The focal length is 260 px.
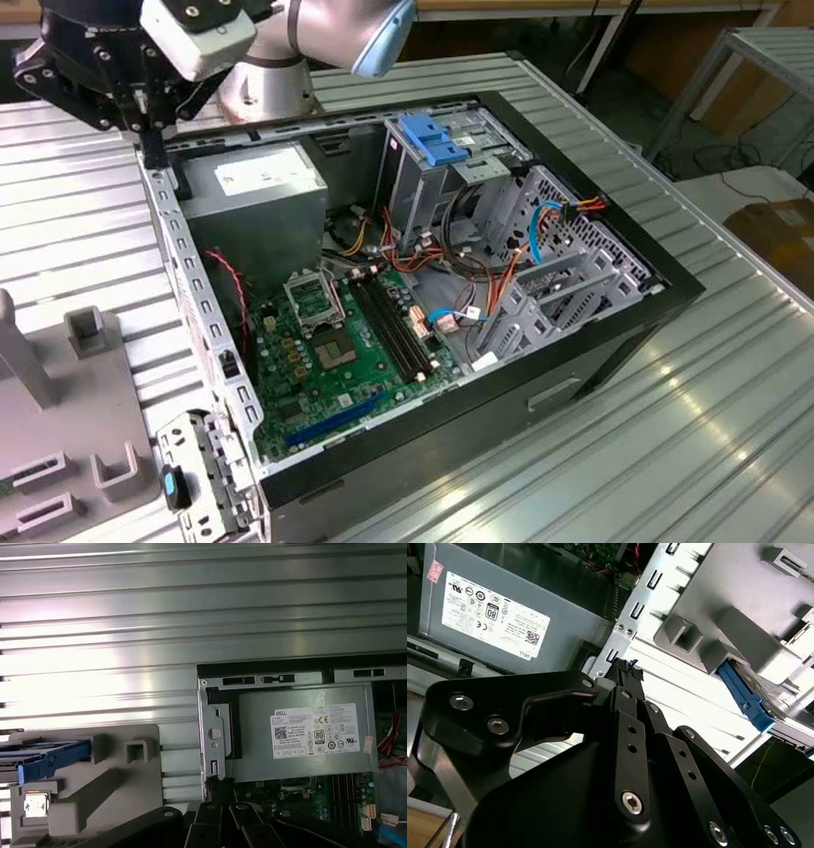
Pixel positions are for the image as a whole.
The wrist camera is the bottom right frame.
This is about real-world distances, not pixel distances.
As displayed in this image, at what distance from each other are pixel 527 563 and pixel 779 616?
0.309 meters

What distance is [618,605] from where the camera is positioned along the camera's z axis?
23.8 centimetres

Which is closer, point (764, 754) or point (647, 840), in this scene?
point (647, 840)

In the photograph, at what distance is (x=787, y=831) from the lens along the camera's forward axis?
0.084 m

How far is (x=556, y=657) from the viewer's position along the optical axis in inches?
8.31

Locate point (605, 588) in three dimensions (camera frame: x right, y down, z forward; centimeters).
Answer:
(-0.5, -11.2, 27.0)

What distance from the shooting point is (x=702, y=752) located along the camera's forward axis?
10.9 cm

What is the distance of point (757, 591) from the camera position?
31.5cm

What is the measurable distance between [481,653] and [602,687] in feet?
0.438

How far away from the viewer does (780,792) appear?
167.4cm

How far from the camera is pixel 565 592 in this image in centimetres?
19.7

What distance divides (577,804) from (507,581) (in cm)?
17.1

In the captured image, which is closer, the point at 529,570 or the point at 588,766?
the point at 588,766

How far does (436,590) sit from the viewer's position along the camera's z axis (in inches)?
7.30

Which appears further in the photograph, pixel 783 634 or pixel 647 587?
pixel 783 634

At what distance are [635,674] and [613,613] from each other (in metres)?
0.079

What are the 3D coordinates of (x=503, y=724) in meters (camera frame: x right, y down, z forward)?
(-0.030, 0.008, 0.073)
